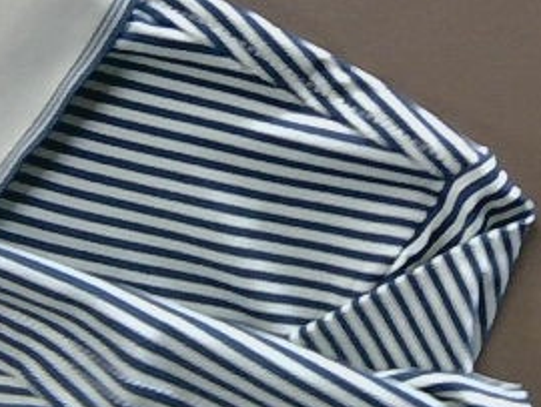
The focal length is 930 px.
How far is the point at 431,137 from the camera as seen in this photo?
275 millimetres

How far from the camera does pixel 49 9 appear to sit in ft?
0.907

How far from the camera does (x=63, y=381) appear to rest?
27.9 centimetres

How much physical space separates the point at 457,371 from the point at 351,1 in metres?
0.119

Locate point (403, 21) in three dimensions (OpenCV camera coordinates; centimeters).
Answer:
(4.1, -5.7, 28.5)

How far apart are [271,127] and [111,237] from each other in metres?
0.059

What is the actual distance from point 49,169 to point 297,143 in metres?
0.075

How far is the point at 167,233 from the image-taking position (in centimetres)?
28.8

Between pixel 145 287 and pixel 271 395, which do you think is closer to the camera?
pixel 271 395

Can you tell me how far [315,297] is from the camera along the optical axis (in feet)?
0.929

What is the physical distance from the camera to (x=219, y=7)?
278mm

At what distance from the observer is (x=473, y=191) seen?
0.275 meters

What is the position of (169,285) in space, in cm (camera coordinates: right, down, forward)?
(-3.0, 2.5, 28.7)

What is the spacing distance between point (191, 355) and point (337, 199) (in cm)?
6.3

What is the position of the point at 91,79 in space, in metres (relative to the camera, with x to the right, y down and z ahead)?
(-0.053, -0.037, 0.285)

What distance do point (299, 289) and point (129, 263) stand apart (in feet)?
0.171

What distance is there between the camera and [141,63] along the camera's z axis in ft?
0.929

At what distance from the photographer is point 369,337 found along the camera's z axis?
0.916 feet

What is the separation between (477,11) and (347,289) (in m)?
0.095
